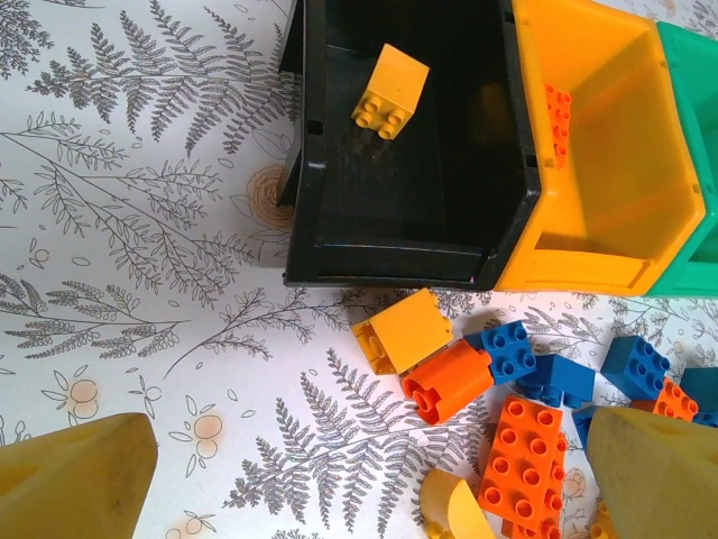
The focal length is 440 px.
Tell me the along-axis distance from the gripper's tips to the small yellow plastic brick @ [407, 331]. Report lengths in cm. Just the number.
12.0
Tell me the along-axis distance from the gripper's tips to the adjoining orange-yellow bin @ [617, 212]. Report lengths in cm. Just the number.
22.1
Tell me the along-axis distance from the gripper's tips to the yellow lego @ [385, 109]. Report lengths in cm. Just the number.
20.9
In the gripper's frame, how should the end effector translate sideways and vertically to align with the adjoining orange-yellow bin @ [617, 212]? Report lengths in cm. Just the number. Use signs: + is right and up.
17.5, -2.4
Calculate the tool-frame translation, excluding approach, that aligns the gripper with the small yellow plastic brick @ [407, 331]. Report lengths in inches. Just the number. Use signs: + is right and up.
0.8, -2.2
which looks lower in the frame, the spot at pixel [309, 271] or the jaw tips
the jaw tips
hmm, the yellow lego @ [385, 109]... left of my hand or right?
right
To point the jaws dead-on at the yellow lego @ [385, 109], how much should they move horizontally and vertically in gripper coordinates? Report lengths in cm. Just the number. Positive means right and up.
1.1, 4.4
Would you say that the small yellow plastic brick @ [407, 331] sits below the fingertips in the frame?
no
